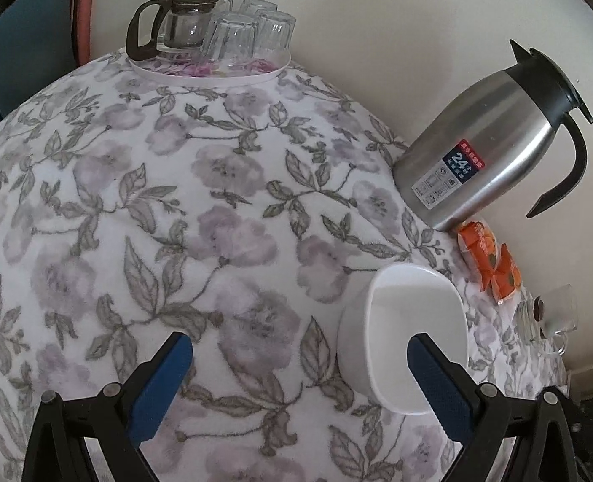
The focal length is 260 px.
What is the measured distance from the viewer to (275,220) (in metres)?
0.23

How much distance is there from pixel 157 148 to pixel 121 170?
0.144 ft

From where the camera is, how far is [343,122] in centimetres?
34.3

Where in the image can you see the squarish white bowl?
[404, 338]

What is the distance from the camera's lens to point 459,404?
0.195 ft

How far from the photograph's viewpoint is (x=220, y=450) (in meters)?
0.13

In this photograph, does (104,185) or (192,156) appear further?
(192,156)

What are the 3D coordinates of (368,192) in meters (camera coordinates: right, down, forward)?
(0.084, -0.058, 0.292)

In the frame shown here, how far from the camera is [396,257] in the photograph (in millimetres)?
259

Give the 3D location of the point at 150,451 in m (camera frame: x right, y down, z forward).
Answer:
(-0.104, 0.144, 0.113)

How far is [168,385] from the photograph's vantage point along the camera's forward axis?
0.262 ft

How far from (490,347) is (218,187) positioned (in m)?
0.39

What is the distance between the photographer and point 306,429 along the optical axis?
0.518ft

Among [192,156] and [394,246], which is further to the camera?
[394,246]

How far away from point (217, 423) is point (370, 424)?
0.418 feet

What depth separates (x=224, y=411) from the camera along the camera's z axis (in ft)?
0.48

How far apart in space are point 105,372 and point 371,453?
22.5 centimetres

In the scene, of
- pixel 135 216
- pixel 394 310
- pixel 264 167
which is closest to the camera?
pixel 135 216
